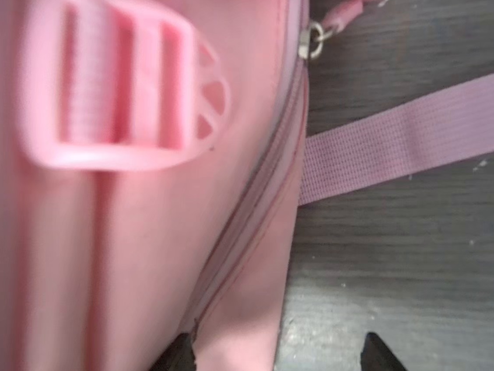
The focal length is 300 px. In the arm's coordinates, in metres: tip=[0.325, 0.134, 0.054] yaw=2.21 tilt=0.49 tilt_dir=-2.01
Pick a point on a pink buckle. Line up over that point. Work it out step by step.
Pink buckle: at (123, 81)
Spot straight below the gripper: (301, 293)
Error right in the image ≈ -0.023 m
Error up in the image ≈ 0.070 m
Image right, in the arm's axes = (cos(yaw), sin(yaw)) = (cos(2.21), sin(2.21)) = (-0.597, 0.803)
Image up, in the arm's axes = (-sin(yaw), cos(yaw)) = (-0.803, -0.597)
Move = error right × image right + error up × image up = -0.023 × (-0.597, 0.803) + 0.070 × (-0.803, -0.597) = (-0.042, -0.060) m
New position = tip + move = (0.325, 0.134) + (-0.042, -0.060) = (0.283, 0.074) m
Length of the move = √((-0.042)² + (-0.060)²) = 0.073 m
Lined up before moving (within 0.02 m)? 0.073 ≥ 0.02, so no
